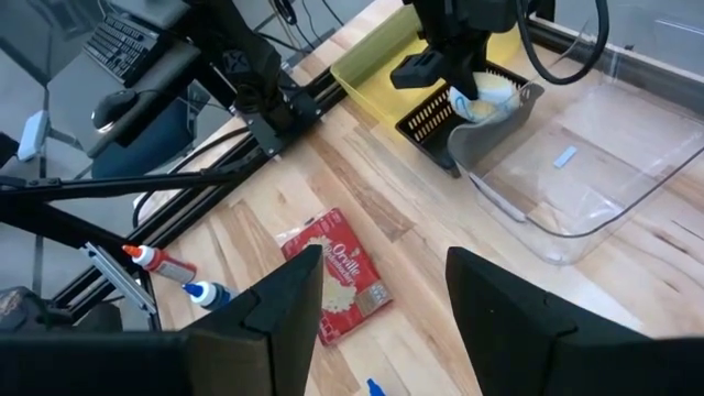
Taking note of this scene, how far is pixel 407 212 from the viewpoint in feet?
1.605

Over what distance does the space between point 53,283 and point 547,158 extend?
2826mm

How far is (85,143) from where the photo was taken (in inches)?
32.63

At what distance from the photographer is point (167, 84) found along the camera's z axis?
2.759ft

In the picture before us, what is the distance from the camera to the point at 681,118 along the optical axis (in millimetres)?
405

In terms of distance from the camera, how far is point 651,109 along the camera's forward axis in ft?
1.386

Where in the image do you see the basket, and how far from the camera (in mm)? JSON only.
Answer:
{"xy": [435, 121], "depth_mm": 516}

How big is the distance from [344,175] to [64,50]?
5.112ft

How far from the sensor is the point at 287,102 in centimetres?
61.6

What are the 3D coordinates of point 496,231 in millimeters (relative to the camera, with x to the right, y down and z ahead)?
(173, 37, 429)

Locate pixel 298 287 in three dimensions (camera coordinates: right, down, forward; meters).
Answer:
(-0.012, 0.019, 0.077)

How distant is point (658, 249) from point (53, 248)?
3.140m

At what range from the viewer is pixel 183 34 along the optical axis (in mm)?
851

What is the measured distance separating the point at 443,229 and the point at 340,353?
0.654ft

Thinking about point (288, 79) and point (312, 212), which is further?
point (288, 79)

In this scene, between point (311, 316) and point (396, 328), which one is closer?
point (311, 316)

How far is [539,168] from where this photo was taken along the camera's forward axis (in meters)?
0.444

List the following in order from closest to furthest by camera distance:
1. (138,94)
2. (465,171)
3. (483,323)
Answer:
(483,323) < (465,171) < (138,94)
